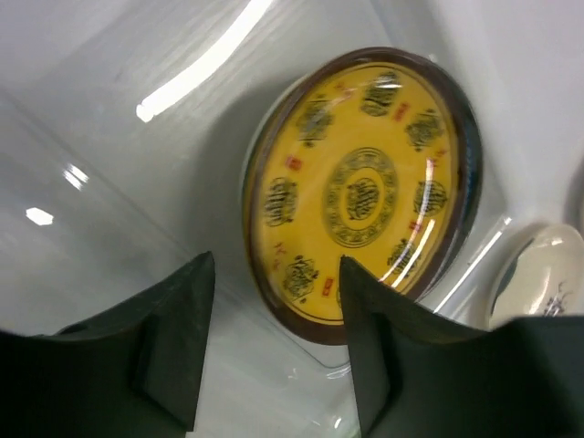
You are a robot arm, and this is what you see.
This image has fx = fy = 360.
<question>Is the surface at (60, 267) further away from the camera than the amber plate at (365, 192)? (yes/no)</question>
<answer>no</answer>
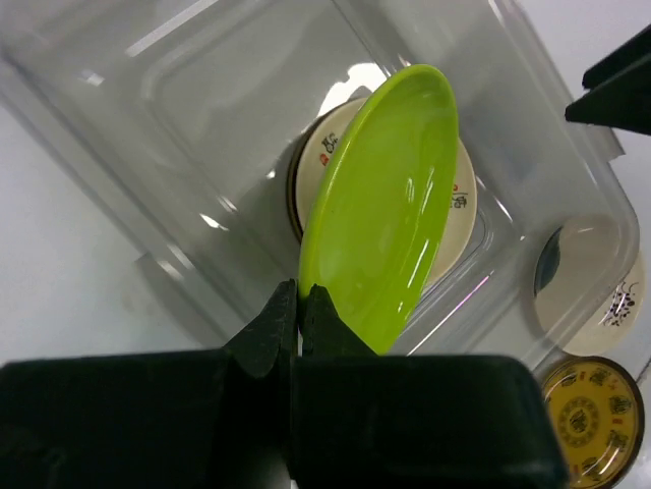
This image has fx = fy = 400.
<question>Is the lime green plate at (381, 204) further away from the camera than the surface at (515, 307)? (yes/no)</question>
<answer>no</answer>
